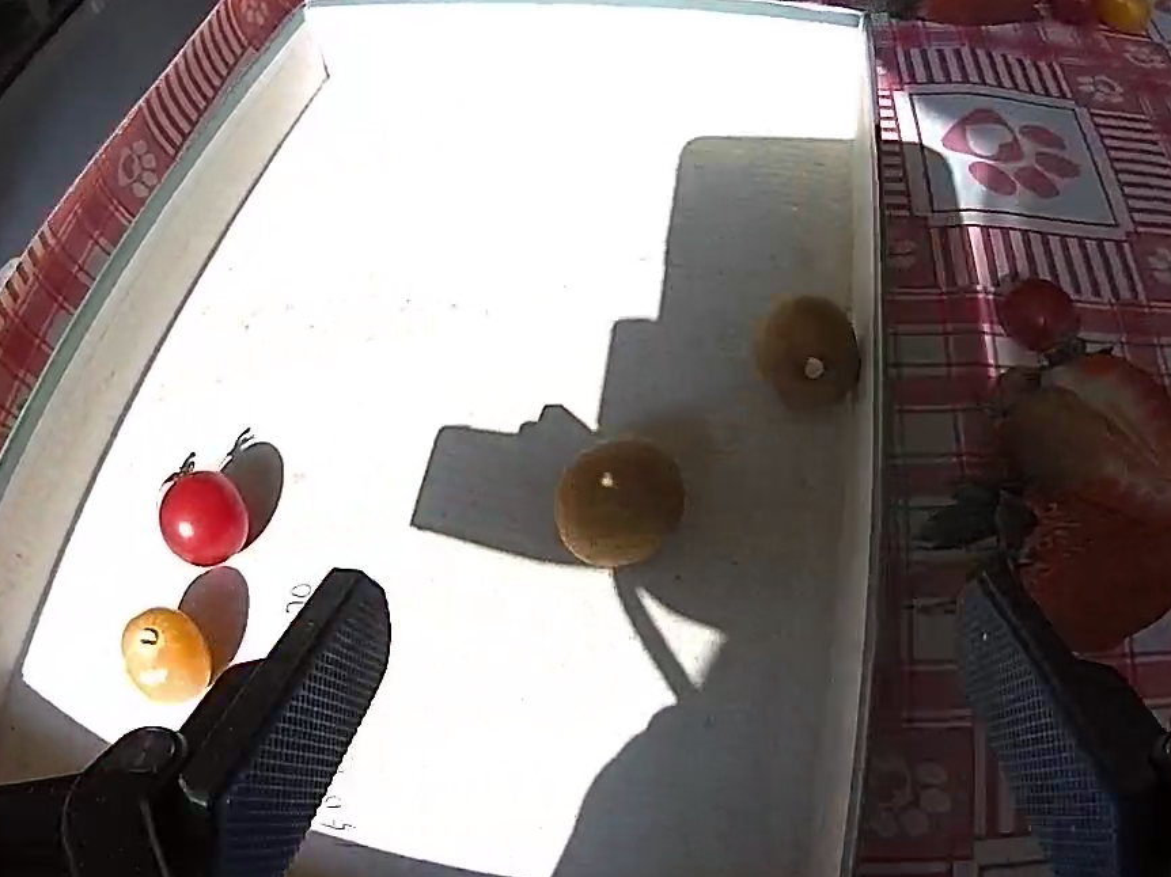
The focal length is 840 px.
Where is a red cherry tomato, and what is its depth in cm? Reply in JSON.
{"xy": [204, 512], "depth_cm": 17.0}
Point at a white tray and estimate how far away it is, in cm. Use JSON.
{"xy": [461, 236], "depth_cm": 24.3}
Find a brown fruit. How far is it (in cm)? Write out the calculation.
Position in the image: (620, 500)
Endpoints: (556, 524), (681, 482)
Span in the image = √((681 − 556)² + (524 − 482)²) = 132 px
Actual span ≈ 2.7 cm
Depth = focal length × actual span ÷ span in the image = 840 × 2.7 ÷ 132 = 17.2 cm
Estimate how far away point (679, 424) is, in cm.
20.2
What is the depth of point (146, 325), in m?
0.216
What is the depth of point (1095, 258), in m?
0.233
